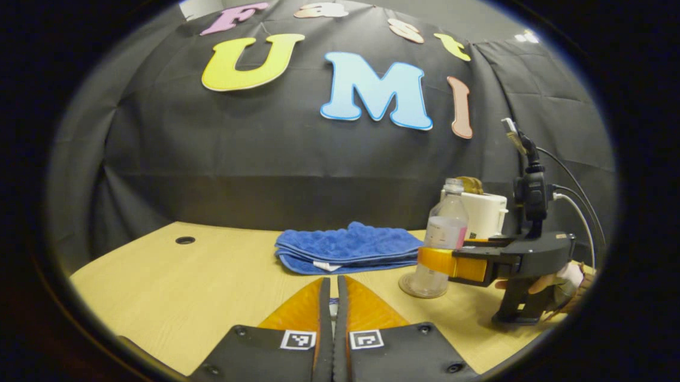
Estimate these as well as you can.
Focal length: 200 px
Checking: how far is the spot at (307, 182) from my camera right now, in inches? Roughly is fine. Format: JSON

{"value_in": 21}

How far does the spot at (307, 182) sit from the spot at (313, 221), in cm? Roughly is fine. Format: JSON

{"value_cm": 13}

